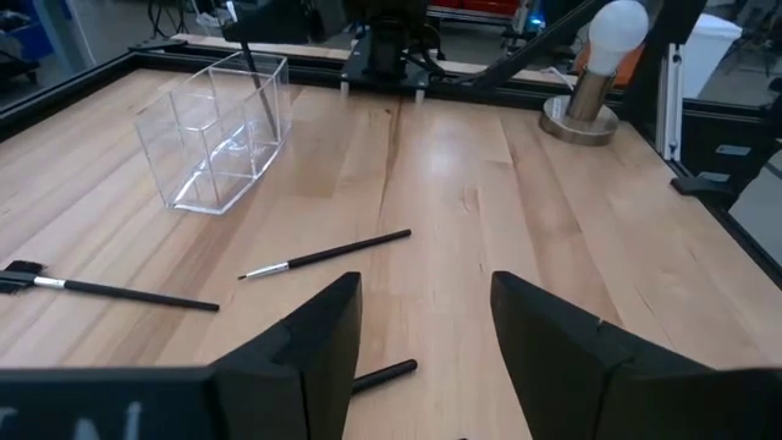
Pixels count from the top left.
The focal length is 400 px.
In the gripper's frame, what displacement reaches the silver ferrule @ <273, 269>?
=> Left by 99 millimetres, down by 74 millimetres and forward by 162 millimetres
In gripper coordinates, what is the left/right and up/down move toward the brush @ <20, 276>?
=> Left by 260 millimetres and down by 67 millimetres
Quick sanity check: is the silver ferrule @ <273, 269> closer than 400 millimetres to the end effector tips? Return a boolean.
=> True
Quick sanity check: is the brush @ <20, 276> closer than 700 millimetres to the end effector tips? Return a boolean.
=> True
